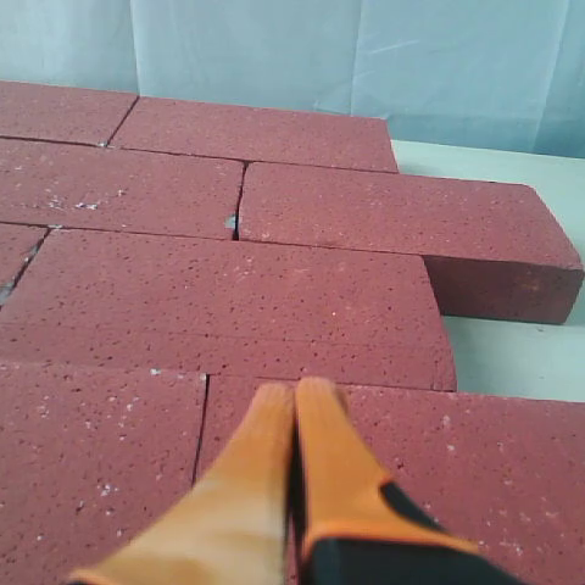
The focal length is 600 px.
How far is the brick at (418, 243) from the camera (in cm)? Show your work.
True span ≈ 23.1 cm
Opposite edges: (239, 228), (577, 258)
Span in pixels = √((577 - 239)² + (258 - 228)²) = 339 px
Depth = focal length × true span / span in pixels = 600 × 23.1 / 339 = 40.9 cm
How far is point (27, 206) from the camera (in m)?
0.40
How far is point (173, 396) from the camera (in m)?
0.27
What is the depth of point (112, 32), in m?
0.64
